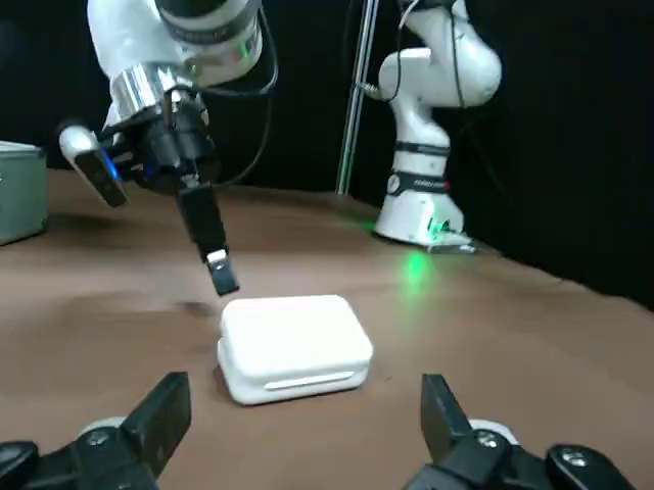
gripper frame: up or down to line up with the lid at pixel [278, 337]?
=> down
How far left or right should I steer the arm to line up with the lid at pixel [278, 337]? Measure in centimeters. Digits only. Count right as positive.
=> -3.0
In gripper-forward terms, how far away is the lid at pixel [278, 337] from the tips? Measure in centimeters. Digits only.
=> 12.8
